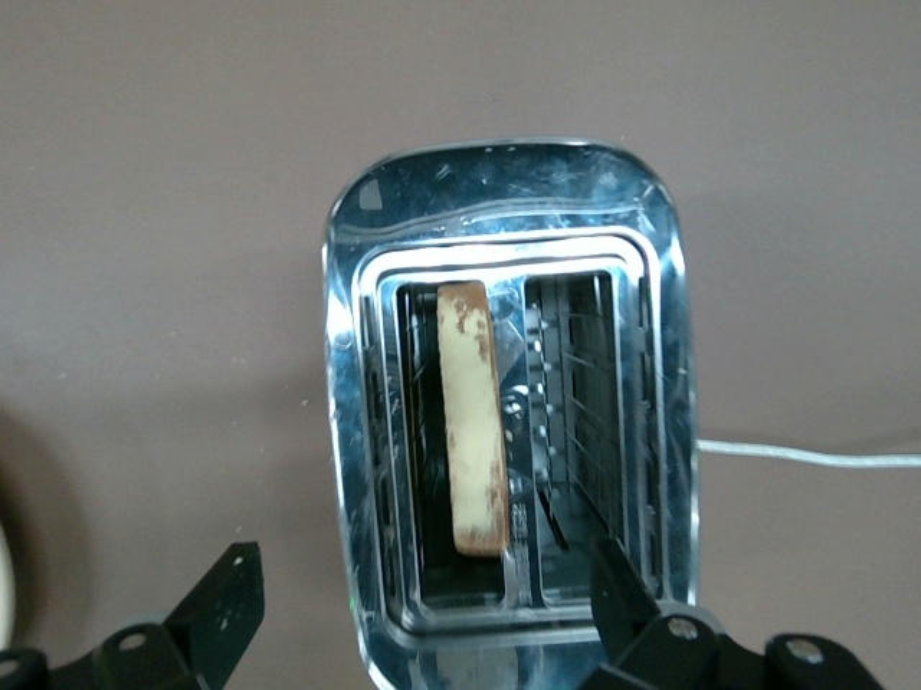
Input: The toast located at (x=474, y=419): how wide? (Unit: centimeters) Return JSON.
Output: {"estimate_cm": 2.0}
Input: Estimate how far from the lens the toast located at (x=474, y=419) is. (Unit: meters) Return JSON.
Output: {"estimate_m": 0.204}
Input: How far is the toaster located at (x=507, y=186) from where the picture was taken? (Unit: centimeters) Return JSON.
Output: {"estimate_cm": 22.0}
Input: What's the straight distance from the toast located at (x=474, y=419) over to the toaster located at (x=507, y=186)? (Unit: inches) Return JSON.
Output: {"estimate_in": 3.6}
